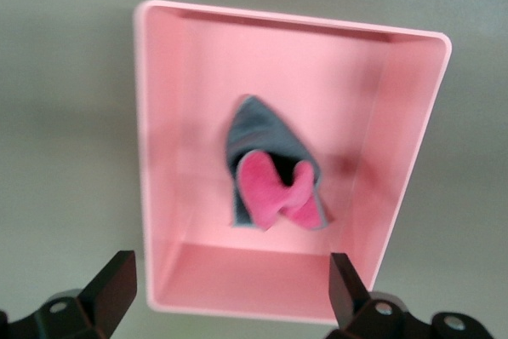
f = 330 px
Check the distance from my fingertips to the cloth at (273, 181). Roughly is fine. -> 17 cm.
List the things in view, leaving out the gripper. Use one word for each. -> bin, cloth, cloth, table
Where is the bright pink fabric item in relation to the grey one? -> The bright pink fabric item is on top of the grey one.
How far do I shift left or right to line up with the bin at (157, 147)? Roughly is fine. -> 9 cm to the left.
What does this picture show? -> A slightly blurry view from above of a light pink bin holding a grey and a bright pink piece of fabric, with two dark gripper fingers at the bottom edge.
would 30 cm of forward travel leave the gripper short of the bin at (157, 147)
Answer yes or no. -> No.
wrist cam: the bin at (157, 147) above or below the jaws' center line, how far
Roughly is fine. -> 3 cm up.
